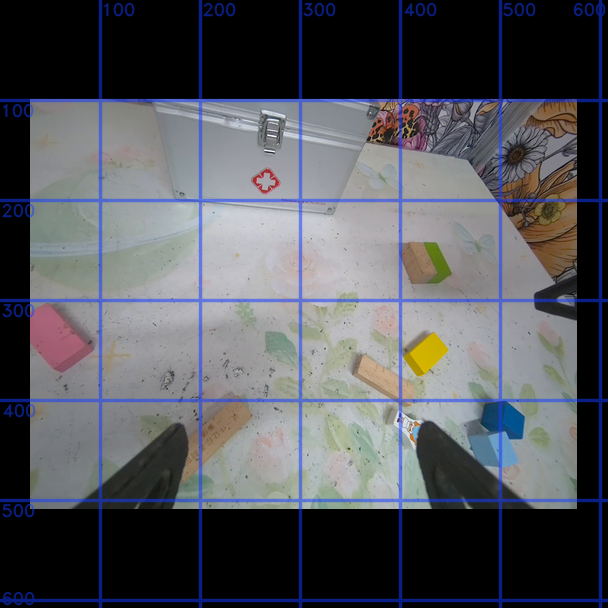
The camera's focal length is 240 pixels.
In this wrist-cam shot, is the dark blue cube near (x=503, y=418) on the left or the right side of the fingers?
For the dark blue cube near (x=503, y=418), it's right.
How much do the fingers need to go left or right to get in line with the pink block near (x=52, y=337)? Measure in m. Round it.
My estimate is 0.23 m left.
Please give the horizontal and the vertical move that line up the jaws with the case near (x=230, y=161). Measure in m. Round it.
Adjust 0.09 m left and 0.10 m up.
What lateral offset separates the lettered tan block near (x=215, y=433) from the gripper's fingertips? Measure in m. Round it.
Something like 0.08 m left.
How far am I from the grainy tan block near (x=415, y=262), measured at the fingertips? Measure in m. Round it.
Roughly 0.36 m.
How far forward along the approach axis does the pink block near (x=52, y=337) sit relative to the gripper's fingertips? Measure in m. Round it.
Around 0.13 m forward.
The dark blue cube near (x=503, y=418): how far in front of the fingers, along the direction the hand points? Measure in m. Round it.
The dark blue cube near (x=503, y=418) is 0.14 m ahead.
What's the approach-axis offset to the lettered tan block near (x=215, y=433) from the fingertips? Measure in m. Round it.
0.09 m.
